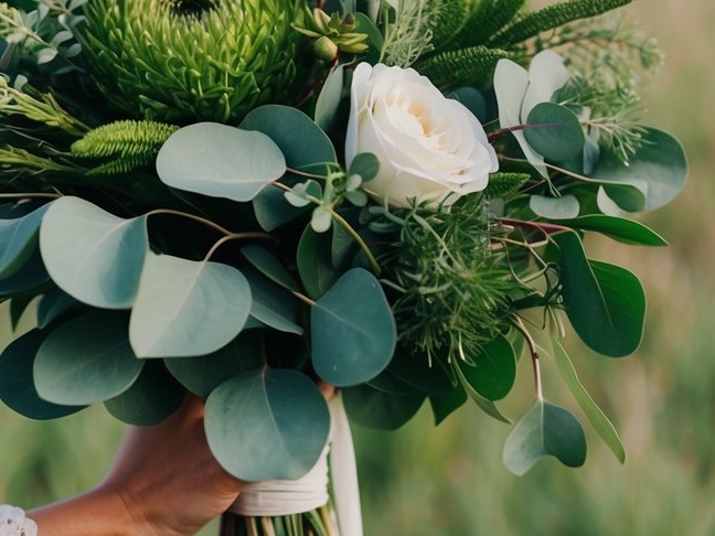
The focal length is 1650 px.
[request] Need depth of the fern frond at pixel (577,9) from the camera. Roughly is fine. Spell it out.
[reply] eighty-five centimetres
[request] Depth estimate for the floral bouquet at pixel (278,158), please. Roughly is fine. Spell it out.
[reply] seventy-seven centimetres
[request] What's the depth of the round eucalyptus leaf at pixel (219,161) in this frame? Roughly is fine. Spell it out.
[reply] seventy-six centimetres
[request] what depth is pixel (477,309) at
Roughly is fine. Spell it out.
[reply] seventy-eight centimetres
